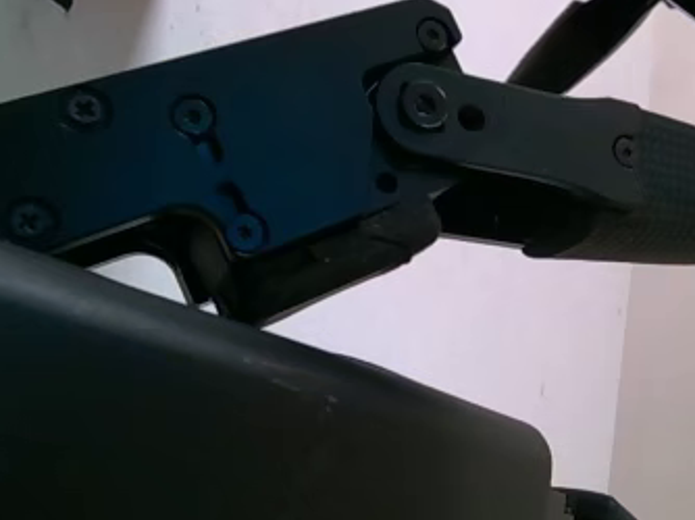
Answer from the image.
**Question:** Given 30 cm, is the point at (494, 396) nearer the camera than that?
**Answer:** no

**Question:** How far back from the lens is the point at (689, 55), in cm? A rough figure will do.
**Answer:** 54 cm

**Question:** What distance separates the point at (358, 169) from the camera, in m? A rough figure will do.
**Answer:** 0.08 m

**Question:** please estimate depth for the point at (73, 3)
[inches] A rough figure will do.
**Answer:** 8 in

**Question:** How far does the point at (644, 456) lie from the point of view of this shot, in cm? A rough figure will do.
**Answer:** 47 cm

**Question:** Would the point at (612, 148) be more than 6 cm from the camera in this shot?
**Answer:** yes

